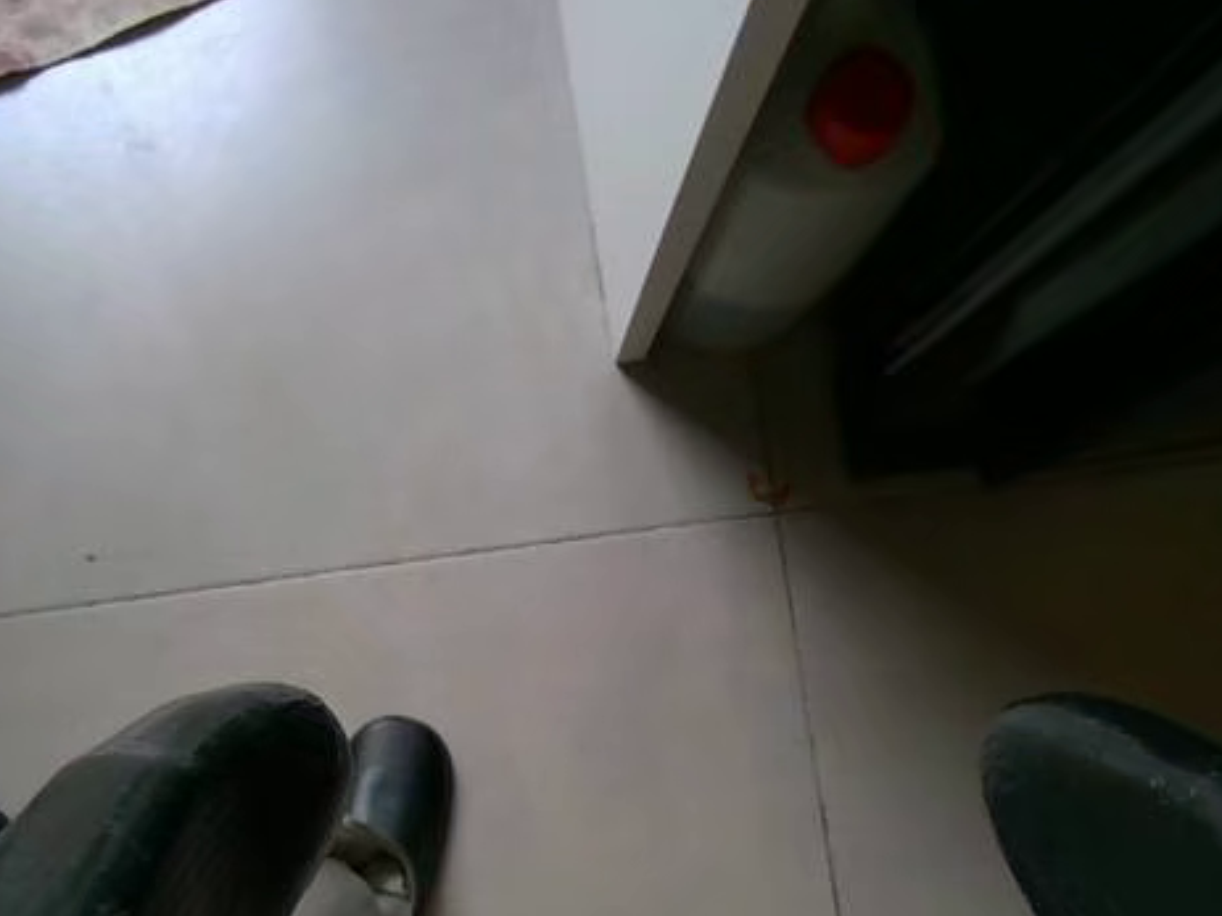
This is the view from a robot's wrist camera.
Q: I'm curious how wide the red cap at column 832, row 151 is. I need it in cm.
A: Just about 4.6 centimeters.
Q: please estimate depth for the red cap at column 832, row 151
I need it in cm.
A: It's roughly 43.5 centimeters from the lens.
